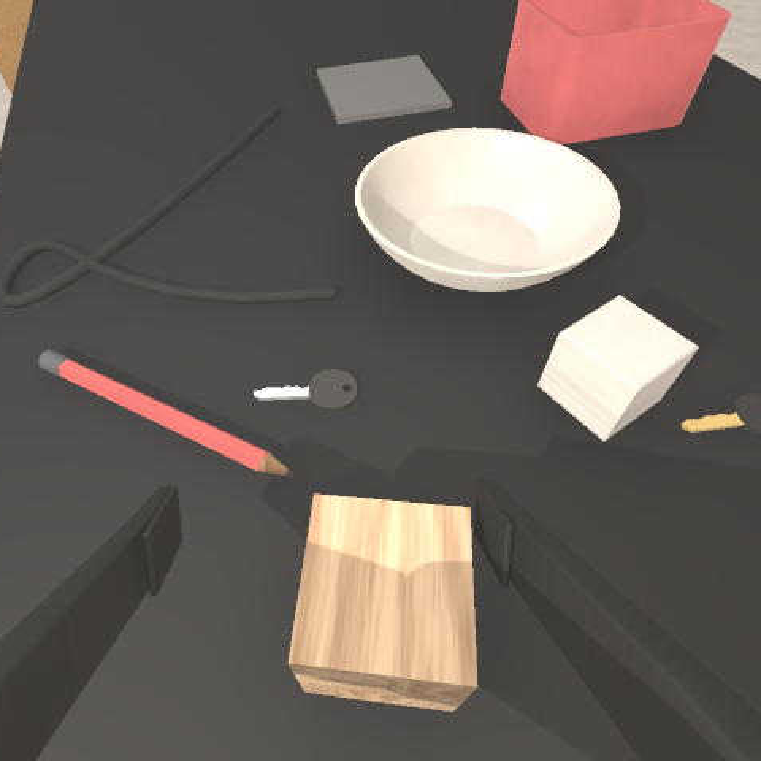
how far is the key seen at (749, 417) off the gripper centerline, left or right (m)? 0.171 m right
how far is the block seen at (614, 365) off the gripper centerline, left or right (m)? 0.105 m right
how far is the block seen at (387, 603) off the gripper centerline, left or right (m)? 0.015 m right
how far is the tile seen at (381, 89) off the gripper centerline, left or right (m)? 0.044 m right
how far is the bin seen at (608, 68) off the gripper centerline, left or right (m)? 0.171 m right
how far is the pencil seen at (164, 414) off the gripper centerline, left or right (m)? 0.068 m left
